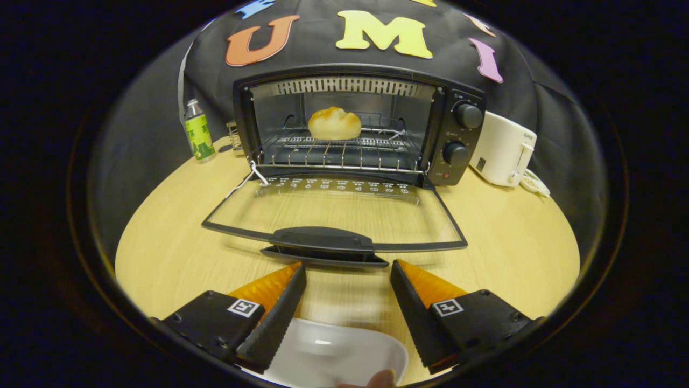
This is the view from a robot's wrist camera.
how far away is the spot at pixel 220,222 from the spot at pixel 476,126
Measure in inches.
The vector from the spot at pixel 476,126 to the spot at pixel 220,222 has a length of 15 inches.

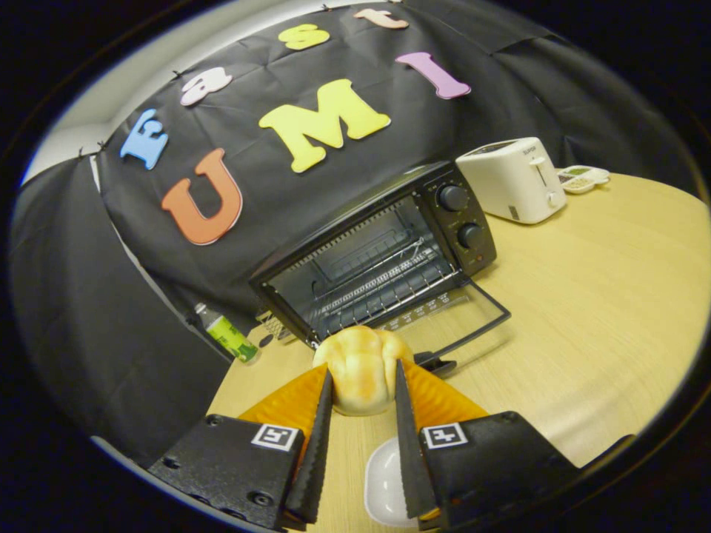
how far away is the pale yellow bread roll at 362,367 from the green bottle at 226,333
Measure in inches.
The vector from the green bottle at 226,333 to the pale yellow bread roll at 362,367 has a length of 19 inches.

